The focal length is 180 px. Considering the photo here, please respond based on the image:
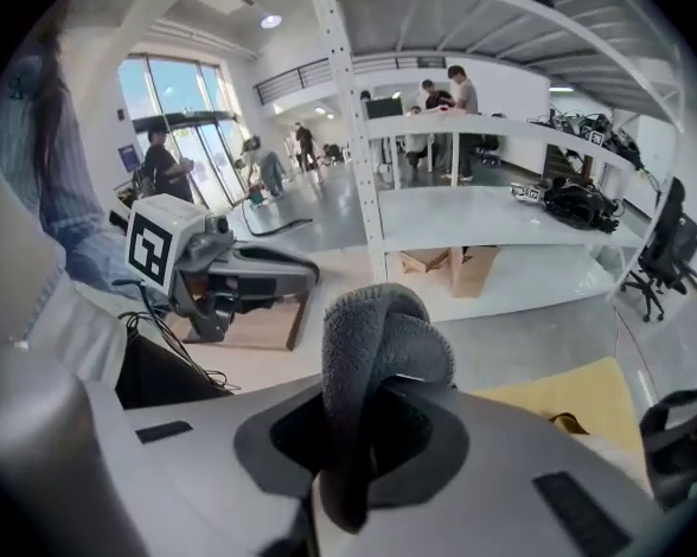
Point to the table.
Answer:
(571,398)

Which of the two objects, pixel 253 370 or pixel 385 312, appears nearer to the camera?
pixel 385 312

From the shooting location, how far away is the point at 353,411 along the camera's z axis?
0.071m

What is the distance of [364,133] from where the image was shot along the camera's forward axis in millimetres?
388

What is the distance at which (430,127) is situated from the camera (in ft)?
1.168

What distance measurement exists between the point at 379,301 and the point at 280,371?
48.15 inches

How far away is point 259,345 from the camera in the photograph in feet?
3.670

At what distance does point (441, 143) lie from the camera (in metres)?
2.343

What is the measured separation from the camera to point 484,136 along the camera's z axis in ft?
8.690

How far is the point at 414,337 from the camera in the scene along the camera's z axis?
0.277ft

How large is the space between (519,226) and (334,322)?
0.868 metres

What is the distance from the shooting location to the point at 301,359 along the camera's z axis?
1073 millimetres

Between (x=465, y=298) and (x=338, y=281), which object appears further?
(x=338, y=281)

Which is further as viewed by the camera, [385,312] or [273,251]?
[273,251]

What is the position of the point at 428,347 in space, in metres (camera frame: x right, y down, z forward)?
(0.042, 0.037, 0.086)

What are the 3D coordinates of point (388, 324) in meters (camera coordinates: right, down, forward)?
(0.018, 0.021, 0.081)

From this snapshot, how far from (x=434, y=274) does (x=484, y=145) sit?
155.72 inches

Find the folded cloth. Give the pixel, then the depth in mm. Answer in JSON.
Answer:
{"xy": [376, 358], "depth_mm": 73}

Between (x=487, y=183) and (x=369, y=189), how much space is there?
275.6cm
